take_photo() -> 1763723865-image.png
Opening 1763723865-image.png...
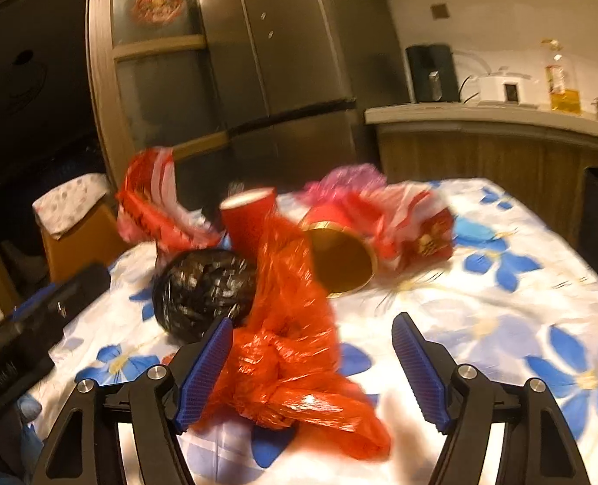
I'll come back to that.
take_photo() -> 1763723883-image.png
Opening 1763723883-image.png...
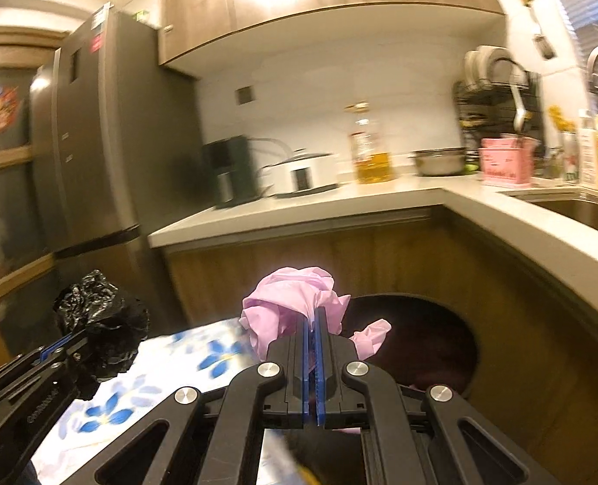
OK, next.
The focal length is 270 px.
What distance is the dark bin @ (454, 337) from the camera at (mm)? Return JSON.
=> {"answer_mm": 267}
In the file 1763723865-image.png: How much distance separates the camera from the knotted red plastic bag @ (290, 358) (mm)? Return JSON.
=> {"answer_mm": 121}
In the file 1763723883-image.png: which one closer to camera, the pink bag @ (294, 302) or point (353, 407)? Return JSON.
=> {"answer": "point (353, 407)"}
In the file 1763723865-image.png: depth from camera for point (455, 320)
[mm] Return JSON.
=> {"answer_mm": 166}
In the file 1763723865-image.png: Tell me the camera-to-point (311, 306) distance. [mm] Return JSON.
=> {"answer_mm": 138}
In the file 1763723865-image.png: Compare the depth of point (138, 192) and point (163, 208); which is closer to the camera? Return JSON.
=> {"answer": "point (138, 192)"}
